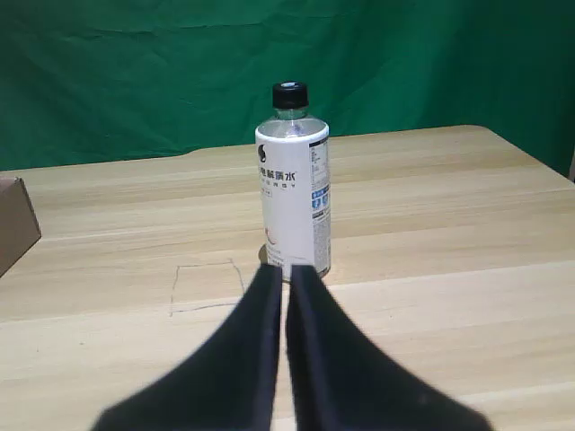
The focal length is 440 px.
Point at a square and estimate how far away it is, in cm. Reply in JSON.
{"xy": [206, 285], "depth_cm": 44.0}
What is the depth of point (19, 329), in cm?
40.1
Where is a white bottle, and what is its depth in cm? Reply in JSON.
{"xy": [294, 184], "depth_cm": 38.2}
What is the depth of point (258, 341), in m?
0.08
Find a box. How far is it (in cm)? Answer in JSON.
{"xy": [16, 221], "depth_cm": 49.8}
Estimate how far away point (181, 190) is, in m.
0.64
